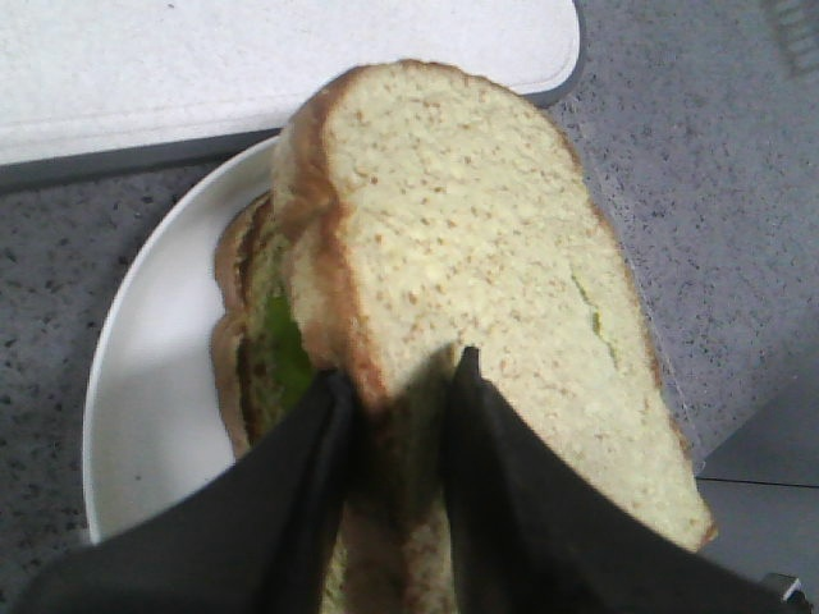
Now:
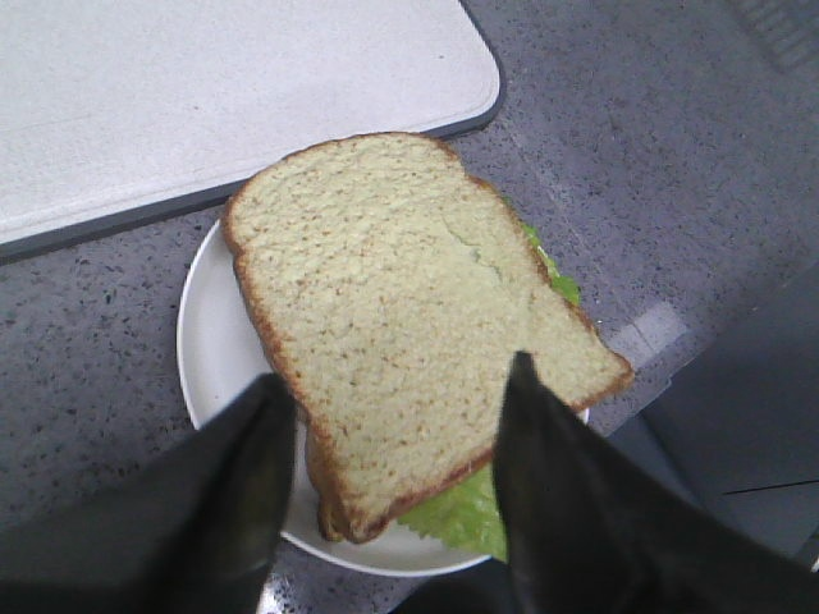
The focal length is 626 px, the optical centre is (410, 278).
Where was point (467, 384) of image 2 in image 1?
hidden
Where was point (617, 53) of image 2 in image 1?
[703, 34]
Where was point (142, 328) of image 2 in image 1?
[36, 358]
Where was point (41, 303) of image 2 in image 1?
out of view
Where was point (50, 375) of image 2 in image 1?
out of view
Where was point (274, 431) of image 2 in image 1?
on the gripper
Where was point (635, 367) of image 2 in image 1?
hidden
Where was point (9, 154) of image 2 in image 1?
out of view
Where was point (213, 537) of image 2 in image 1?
on the gripper
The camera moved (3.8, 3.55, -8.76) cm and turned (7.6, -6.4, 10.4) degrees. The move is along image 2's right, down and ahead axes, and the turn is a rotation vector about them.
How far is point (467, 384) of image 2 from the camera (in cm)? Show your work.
Same point in image 1: hidden, so can't triangulate
Estimated depth ≈ 21.5 cm
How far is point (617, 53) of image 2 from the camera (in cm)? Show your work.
Same point in image 1: (703, 34)
Lens distortion: small
With the camera's turn undone = (703, 34) rotated by (-7.6, 6.4, -10.4) degrees = (733, 60)
Shift in x = 733 - 617 = 116 px
Pixels from centre = 733 - 410 = 323 px
Depth = (focal length * move right - pixels from centre * move ahead) / shift = (626 * 3.8 - 323 * (-8.76)) / 116 = (2378.8 - (-2829.48)) / 116 = 5208.28 / 116 = 44.9 cm
